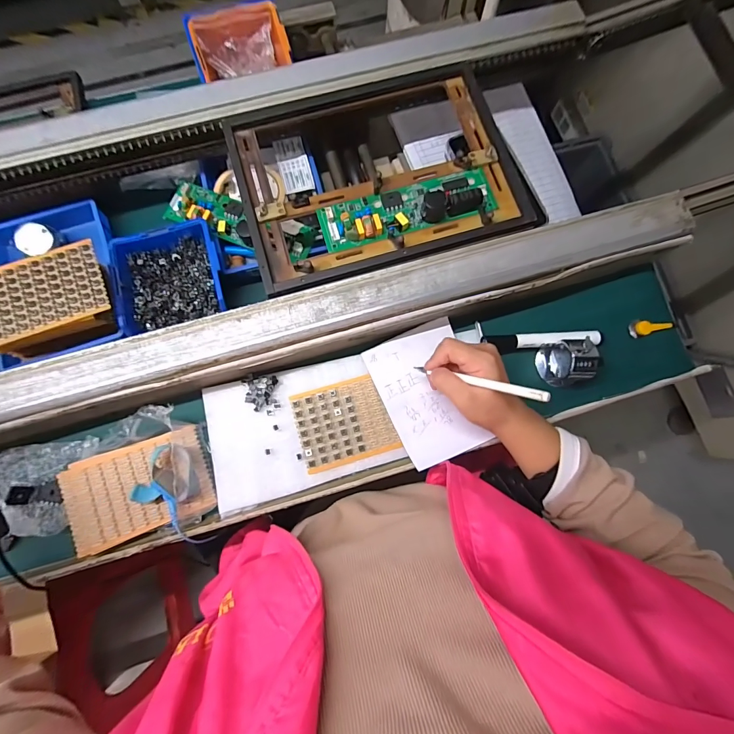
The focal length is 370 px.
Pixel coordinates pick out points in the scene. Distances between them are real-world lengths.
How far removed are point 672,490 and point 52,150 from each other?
5.540ft

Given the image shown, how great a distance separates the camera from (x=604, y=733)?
0.492 ft

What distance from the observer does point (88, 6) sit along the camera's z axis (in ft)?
4.88

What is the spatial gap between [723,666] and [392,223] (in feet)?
1.28

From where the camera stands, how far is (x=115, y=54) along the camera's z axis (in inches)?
60.65

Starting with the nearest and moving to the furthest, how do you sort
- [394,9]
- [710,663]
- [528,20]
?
1. [710,663]
2. [528,20]
3. [394,9]

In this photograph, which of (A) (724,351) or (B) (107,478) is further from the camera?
(A) (724,351)

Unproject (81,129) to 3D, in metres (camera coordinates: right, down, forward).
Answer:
(-0.323, -0.269, 0.411)

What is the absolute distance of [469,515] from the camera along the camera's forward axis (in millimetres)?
277

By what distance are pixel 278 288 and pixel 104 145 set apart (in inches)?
10.92

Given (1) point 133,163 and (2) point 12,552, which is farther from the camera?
(1) point 133,163

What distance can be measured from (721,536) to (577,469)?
140.4 cm

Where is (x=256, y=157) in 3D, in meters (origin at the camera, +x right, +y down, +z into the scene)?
(-0.128, -0.242, 0.421)

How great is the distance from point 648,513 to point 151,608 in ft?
4.21

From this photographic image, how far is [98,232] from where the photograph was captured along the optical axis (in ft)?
1.55

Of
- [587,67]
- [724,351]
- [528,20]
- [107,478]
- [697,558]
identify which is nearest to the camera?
[697,558]

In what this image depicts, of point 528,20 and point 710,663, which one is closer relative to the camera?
point 710,663

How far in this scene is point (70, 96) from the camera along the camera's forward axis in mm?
564

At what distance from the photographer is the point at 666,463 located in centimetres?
119.6

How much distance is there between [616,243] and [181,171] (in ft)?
1.82

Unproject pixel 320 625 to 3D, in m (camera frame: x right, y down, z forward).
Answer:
(-0.028, 0.156, 0.222)

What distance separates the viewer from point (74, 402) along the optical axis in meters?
0.35

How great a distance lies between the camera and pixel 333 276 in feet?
1.26
